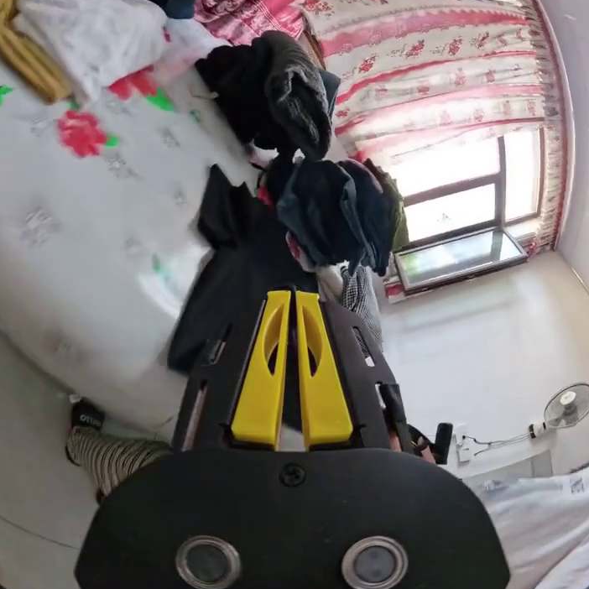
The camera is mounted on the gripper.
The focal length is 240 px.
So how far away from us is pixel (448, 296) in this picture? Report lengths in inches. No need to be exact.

approximately 112 inches

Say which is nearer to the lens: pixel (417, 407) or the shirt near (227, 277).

the shirt near (227, 277)

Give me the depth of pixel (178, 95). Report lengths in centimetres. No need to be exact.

approximately 47 centimetres

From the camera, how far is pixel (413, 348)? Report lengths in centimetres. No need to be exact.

approximately 271 centimetres

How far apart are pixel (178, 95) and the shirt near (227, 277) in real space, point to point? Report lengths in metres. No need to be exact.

approximately 0.55 metres

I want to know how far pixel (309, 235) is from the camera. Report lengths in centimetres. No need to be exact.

approximately 102 centimetres

